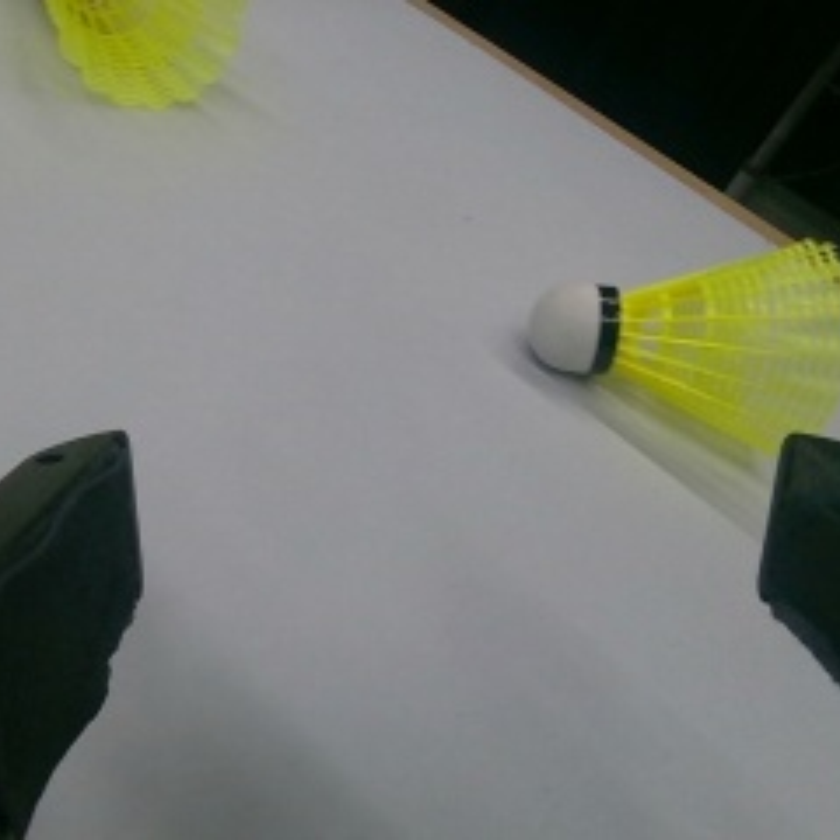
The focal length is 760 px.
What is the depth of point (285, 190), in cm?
25.0
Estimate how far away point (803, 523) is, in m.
0.09
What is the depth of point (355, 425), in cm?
18.4
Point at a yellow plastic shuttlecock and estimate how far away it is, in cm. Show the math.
Pixel: (152, 47)
Endpoints: (64, 54), (229, 54)
Apparent size = 229 − 64 = 165 px
Actual size ≈ 5.4 cm
Distance from the camera = focal length × actual size / apparent size = 760 × 5.4 / 165 = 24.9 cm
